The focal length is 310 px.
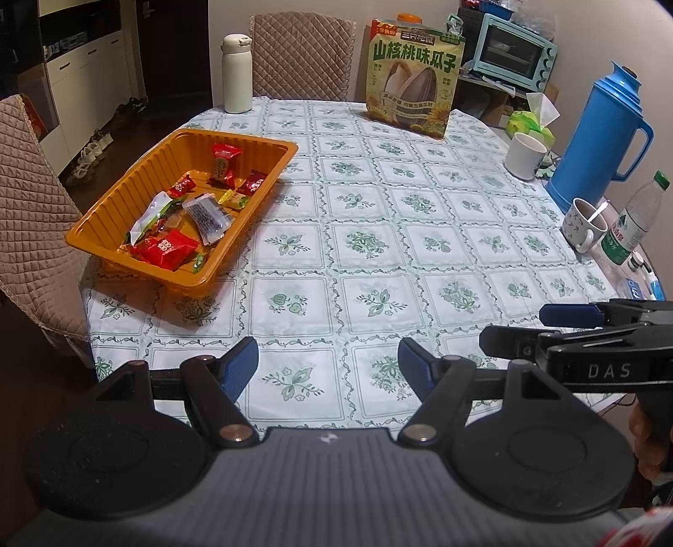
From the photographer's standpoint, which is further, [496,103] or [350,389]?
[496,103]

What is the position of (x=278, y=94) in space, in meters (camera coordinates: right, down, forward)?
(-0.214, -0.729, 1.180)

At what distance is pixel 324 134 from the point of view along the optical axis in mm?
585

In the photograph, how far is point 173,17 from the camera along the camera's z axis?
1.923 meters

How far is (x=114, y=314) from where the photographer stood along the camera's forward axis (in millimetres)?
291

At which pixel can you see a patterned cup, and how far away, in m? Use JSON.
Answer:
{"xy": [587, 225], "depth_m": 0.400}

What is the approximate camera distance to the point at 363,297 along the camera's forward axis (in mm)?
342

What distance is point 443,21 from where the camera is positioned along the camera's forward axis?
1.087m

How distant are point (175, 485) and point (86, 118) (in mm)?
2738

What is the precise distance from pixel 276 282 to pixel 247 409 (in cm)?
14.3

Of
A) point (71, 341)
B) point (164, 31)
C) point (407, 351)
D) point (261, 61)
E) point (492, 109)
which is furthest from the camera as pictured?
point (164, 31)

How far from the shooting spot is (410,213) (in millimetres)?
447

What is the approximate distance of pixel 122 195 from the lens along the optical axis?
0.344 meters

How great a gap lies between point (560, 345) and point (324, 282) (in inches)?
10.33

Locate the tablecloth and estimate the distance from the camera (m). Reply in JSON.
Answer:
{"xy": [379, 236], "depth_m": 0.407}

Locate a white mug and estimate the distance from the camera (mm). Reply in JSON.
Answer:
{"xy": [526, 156], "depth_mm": 534}

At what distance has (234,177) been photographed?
458 millimetres

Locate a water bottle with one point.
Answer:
(631, 223)

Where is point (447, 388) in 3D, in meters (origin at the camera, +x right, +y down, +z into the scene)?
(0.033, 0.034, 0.077)

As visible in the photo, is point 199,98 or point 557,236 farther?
point 199,98

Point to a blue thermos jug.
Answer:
(602,135)

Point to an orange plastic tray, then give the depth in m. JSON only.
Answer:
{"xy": [105, 219], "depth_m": 0.324}

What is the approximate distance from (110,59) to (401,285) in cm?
300.2
